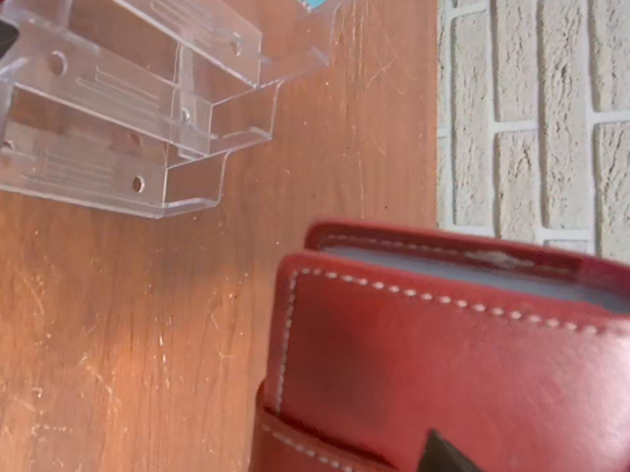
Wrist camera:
Which sits closer to the camera, pixel (370, 90) or pixel (14, 396), in this frame?
pixel (14, 396)
Which sits closer to the camera, pixel (436, 138) or pixel (34, 443), in this frame?
pixel (34, 443)
Which sits closer to the camera, pixel (493, 356) or pixel (516, 222), in this frame?
pixel (493, 356)
Determine whether pixel (622, 249) is positioned at a distance of less than 50 inches from the camera.
yep
How far does pixel (436, 138) sit from pixel (34, 443)?
23.1 inches
